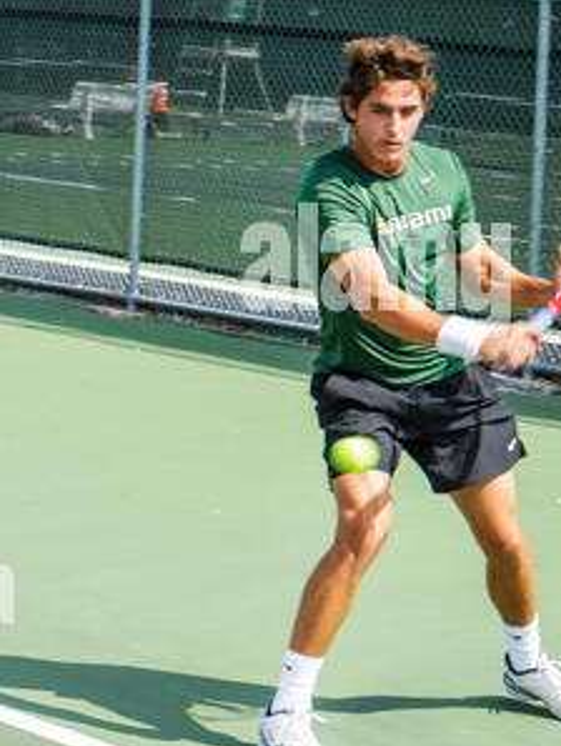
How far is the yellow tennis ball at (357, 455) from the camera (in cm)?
981.2
